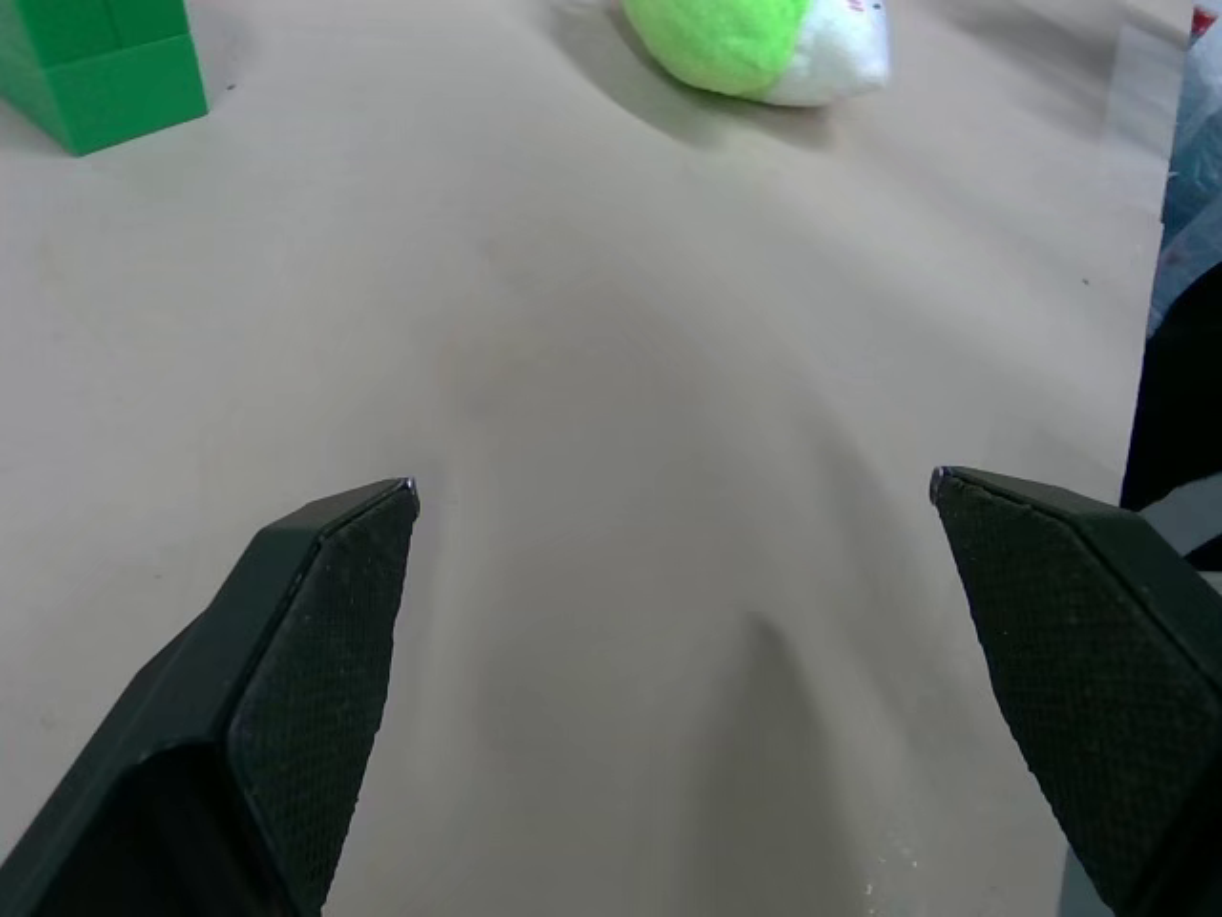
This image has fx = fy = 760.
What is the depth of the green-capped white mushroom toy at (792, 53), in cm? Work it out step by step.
Actual size: about 6.7 cm
Edges: (653, 53), (886, 53)
Size in the image = 886 - 653 = 233 px
Distance from the camera = focal length * actual size / size in the image = 760 * 6.7 / 233 = 21.9 cm
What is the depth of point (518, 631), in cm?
11.5
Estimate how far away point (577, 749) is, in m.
0.106
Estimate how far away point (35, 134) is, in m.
0.162
